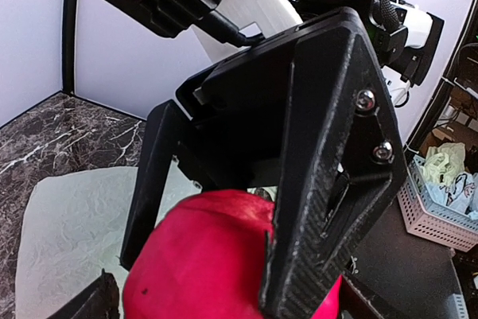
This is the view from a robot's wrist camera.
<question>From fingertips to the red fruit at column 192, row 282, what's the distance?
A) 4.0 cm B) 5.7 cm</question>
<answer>A</answer>
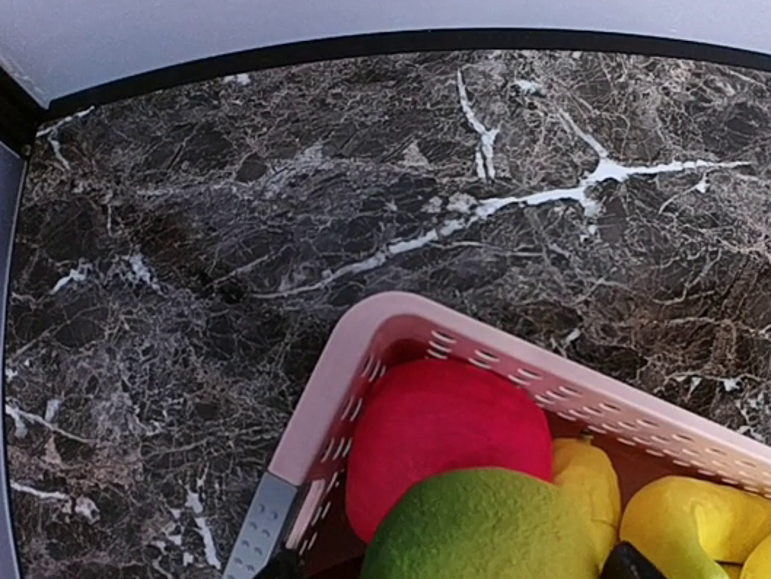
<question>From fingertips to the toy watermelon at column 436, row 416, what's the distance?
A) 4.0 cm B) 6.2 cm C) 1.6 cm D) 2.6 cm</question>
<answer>B</answer>
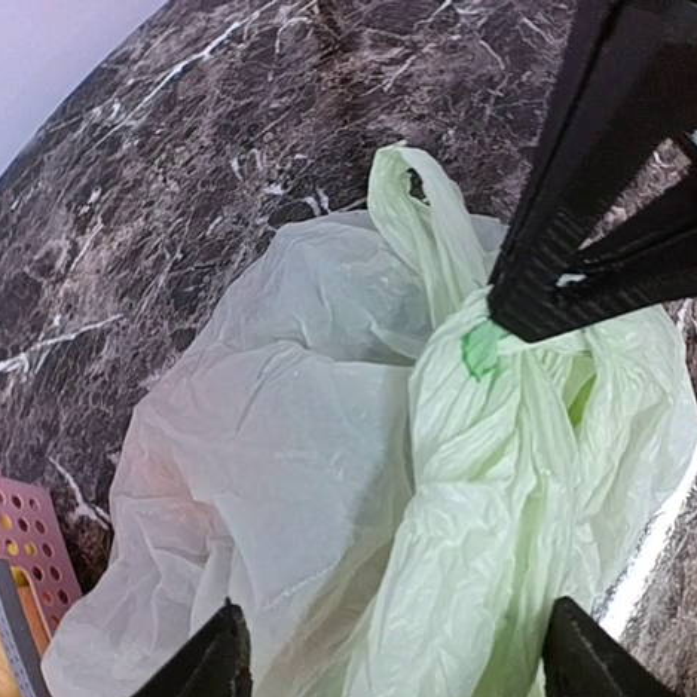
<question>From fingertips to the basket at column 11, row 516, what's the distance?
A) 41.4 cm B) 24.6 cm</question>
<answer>B</answer>
